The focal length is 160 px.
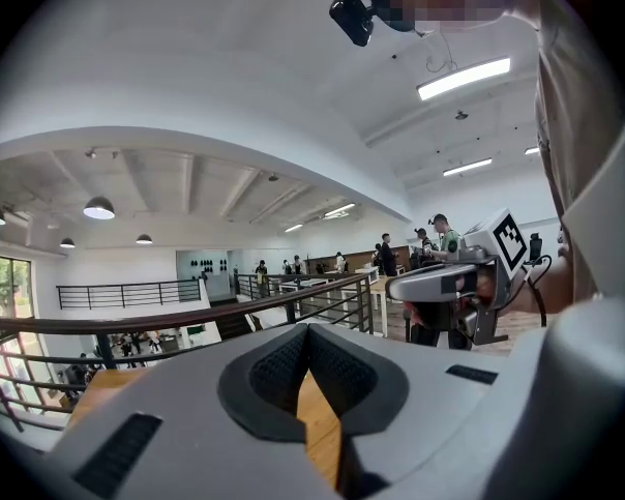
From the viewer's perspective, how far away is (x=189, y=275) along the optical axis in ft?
16.329

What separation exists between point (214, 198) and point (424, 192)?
6373 millimetres

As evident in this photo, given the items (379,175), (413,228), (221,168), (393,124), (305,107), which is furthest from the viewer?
(413,228)

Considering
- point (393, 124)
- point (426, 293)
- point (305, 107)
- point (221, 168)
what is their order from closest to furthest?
1. point (426, 293)
2. point (305, 107)
3. point (393, 124)
4. point (221, 168)

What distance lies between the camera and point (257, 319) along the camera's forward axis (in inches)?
192.85

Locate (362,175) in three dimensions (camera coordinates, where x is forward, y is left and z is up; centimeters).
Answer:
(212.0, -74.5, 110.1)

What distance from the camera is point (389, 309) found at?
323.3cm

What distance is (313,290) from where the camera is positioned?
126.3 centimetres

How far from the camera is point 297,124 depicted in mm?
1345

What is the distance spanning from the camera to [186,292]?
459.7 centimetres

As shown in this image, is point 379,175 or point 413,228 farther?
point 413,228

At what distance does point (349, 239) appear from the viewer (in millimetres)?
5246

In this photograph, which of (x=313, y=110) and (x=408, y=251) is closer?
(x=313, y=110)

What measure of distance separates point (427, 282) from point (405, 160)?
4207 mm

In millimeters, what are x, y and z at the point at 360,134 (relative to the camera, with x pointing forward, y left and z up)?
(2418, -895, 2137)

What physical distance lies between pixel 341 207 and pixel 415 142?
8.952 ft

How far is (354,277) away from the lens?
5.582 ft

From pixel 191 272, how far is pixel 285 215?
13.810ft

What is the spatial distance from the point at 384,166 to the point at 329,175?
226.8 centimetres

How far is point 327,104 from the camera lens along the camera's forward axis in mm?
1770

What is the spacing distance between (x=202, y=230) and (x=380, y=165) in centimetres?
592.1

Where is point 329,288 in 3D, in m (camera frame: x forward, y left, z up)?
(1.366, -0.152, -0.342)

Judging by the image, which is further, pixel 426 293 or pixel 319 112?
pixel 319 112
